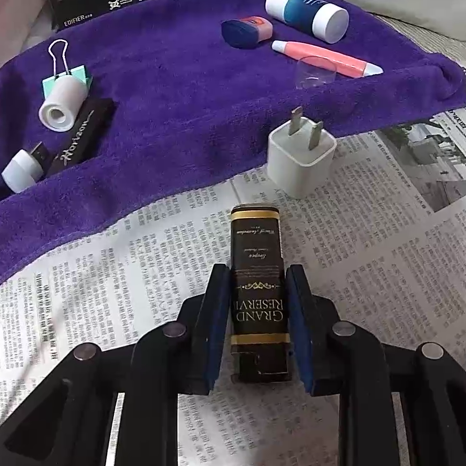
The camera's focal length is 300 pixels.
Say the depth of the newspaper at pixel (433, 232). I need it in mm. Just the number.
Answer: 138
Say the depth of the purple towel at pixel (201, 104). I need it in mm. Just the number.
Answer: 184
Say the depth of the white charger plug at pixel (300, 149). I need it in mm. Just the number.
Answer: 133
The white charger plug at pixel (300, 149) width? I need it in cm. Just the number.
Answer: 3.7
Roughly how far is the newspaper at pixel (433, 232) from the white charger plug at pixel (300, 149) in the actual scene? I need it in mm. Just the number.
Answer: 86
